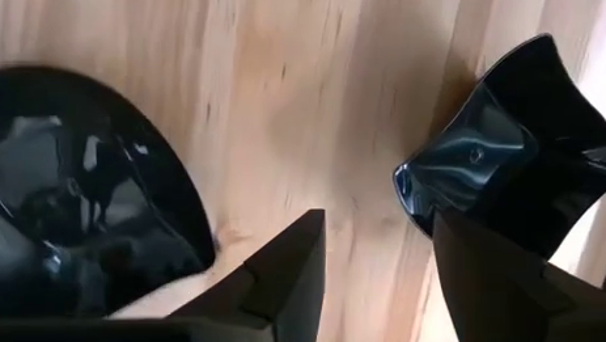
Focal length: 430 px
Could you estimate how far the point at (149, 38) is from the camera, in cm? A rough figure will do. 16cm.
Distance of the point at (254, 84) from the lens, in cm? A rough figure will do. 17cm.
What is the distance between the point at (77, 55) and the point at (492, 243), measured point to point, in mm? 147mm.
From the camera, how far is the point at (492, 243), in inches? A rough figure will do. 3in.
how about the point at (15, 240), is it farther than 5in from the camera Yes.
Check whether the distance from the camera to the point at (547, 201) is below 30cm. Yes.
